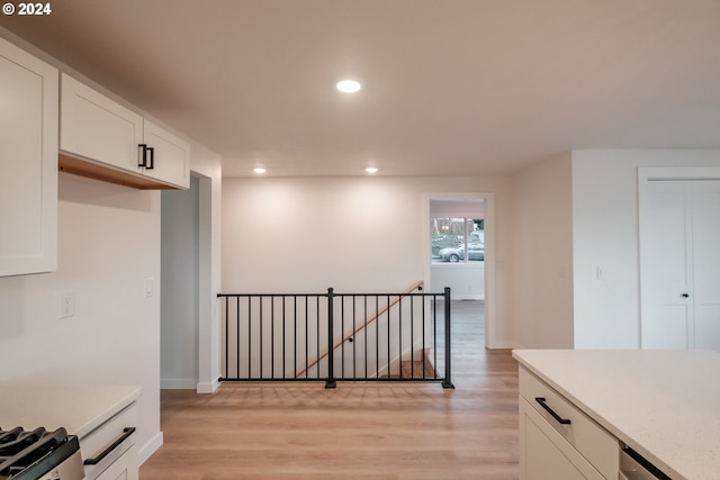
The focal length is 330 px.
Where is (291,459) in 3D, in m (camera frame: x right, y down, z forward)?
(-0.44, 1.42, 2.17)

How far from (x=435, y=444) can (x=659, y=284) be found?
273cm

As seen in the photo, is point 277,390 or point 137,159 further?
point 277,390

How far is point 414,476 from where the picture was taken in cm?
201

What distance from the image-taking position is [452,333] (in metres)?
5.59

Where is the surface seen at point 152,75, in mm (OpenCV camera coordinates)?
(-1110, -878, 1784)

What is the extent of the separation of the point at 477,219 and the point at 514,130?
6229 millimetres

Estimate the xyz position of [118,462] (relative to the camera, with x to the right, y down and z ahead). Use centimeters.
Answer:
(-80, 74, 111)

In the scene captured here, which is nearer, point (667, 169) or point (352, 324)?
point (667, 169)

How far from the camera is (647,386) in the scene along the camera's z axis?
3.81 ft

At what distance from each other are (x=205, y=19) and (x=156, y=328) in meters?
1.97

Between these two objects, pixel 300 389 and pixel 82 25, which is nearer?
pixel 82 25

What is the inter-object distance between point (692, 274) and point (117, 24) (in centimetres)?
479

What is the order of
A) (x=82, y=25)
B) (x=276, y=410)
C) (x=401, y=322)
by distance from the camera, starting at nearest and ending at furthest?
(x=82, y=25)
(x=276, y=410)
(x=401, y=322)

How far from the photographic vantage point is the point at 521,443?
4.91 feet

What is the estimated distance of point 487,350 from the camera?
4.45 metres

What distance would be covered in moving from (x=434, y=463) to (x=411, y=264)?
107 inches

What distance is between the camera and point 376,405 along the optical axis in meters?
2.86

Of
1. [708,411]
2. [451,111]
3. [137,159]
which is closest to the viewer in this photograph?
[708,411]

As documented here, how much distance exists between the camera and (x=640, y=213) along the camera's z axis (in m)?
3.20

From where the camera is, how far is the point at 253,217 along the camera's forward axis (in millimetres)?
4562

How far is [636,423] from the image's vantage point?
91cm

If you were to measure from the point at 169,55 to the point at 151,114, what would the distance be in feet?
3.07
